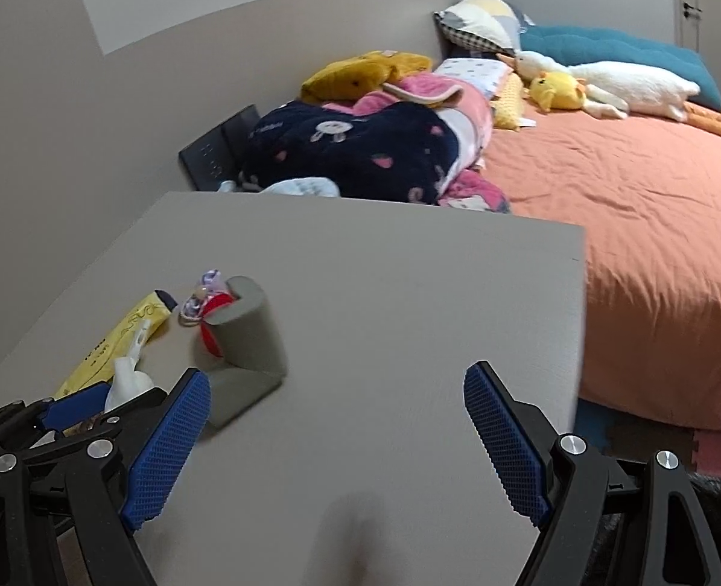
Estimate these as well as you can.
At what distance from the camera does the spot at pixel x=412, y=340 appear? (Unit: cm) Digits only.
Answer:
20.9
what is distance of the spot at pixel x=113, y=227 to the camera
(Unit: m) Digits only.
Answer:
0.390
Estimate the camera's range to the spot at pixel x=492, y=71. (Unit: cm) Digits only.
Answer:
111.8
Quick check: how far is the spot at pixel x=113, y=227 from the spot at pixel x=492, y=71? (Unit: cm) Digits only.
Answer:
130.4
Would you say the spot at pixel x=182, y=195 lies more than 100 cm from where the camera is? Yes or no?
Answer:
no
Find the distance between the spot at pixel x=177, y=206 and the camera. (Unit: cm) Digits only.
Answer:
40.8
